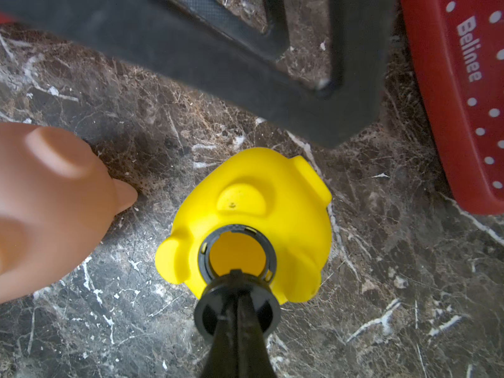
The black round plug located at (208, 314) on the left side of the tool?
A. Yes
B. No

A

